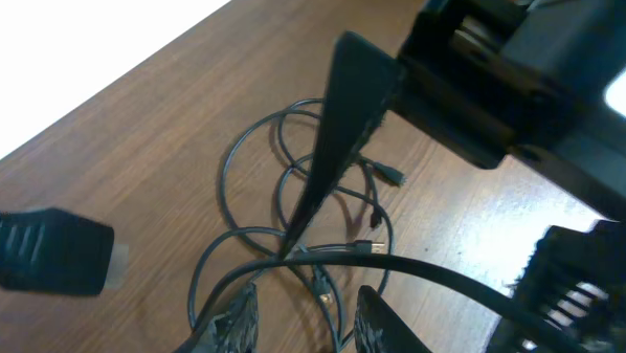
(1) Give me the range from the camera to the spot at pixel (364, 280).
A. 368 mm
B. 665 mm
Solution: A.
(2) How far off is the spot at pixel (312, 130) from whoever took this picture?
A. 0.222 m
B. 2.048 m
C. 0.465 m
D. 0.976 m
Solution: C.
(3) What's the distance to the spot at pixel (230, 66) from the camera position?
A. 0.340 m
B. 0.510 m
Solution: B.
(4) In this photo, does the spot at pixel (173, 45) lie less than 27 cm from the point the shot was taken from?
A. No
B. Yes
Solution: A.
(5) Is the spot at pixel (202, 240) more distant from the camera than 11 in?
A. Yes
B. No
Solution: A.
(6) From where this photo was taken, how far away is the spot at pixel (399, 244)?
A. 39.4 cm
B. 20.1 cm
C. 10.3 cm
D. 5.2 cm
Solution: A.
